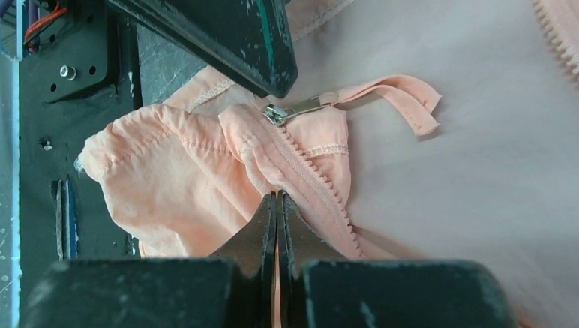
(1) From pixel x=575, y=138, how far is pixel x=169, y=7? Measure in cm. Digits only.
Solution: 15.0
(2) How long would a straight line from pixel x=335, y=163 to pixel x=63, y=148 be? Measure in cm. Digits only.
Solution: 19.6
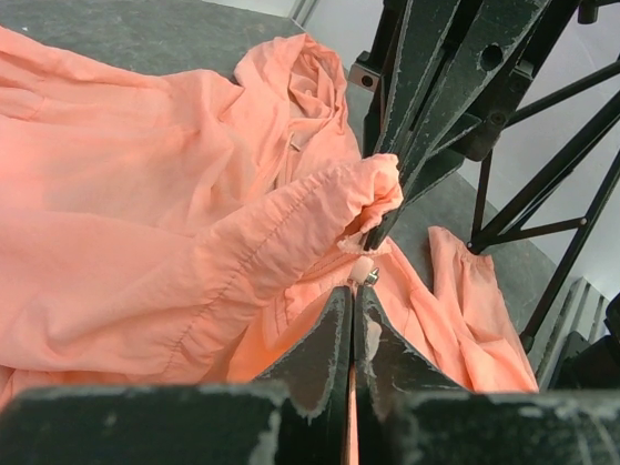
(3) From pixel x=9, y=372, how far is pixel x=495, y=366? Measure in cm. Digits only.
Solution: 36.4
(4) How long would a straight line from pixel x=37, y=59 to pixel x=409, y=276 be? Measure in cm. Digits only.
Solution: 36.3
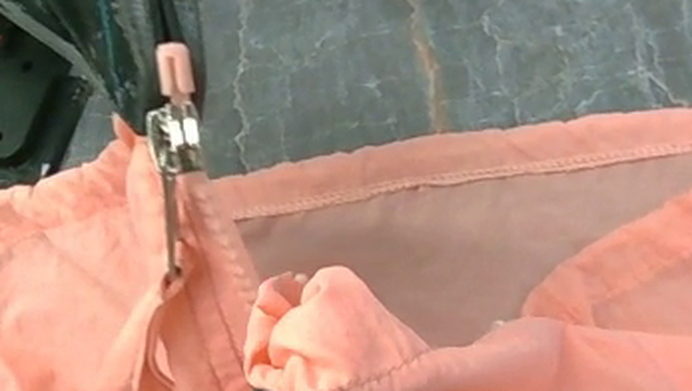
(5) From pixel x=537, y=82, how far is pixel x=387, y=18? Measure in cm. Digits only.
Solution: 7.5
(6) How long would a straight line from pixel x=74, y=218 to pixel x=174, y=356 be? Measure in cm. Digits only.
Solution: 15.2
